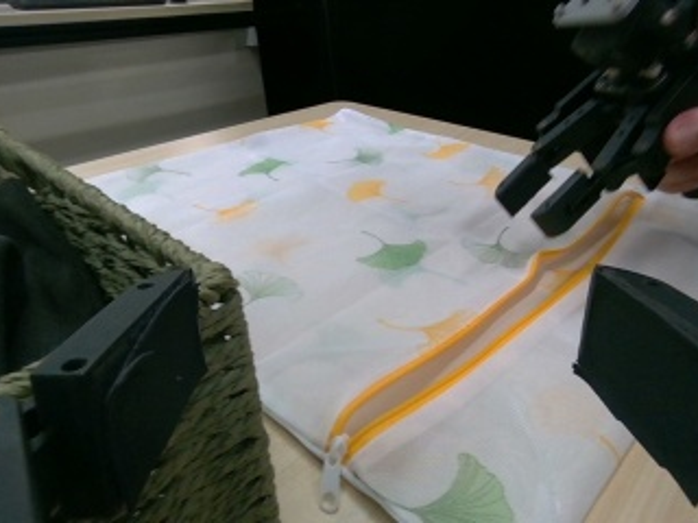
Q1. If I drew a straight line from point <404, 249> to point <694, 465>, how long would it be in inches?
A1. 11.5 inches

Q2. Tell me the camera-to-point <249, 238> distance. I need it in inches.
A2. 14.7 inches

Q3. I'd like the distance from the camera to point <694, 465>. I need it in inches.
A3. 2.7 inches

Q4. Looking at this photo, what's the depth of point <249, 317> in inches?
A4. 11.4 inches

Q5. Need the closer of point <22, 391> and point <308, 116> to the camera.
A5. Point <22, 391>

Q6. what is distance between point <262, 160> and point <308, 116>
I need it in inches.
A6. 7.4 inches

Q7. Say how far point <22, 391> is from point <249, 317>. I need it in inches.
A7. 8.7 inches

